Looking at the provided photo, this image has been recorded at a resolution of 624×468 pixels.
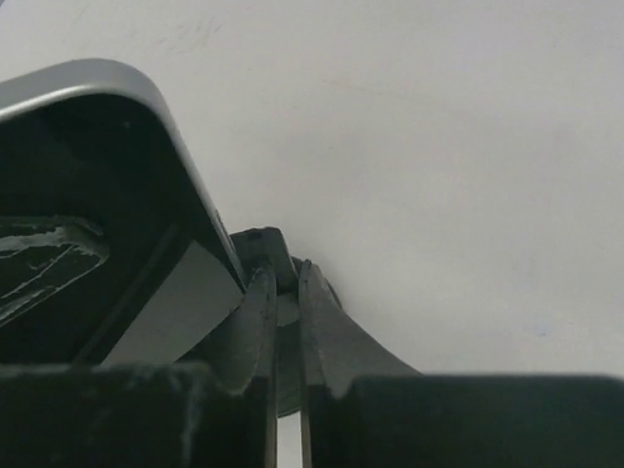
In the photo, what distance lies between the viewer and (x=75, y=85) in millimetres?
87

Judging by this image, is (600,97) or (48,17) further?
(48,17)

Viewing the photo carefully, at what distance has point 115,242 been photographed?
0.12m

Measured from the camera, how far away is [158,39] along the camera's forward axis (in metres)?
0.46

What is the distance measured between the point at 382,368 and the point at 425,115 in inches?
13.10

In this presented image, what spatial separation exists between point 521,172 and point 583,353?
0.13 metres

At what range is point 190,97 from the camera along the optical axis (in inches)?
16.97

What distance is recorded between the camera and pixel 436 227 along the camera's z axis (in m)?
0.35

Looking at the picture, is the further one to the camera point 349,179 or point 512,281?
point 349,179

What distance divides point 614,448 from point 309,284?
0.10m

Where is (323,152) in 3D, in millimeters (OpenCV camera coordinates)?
(9, -65, 388)

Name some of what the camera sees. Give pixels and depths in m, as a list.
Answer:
- phone (78, 112): 0.091 m

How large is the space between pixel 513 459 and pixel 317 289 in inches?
3.55

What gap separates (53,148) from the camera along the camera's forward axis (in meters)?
0.09

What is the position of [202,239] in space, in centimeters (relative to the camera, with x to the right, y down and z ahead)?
(-3.1, 0.1, 13.8)

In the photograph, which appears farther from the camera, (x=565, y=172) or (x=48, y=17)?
(x=48, y=17)

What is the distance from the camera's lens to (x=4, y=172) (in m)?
0.09

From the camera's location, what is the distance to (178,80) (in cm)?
44.1
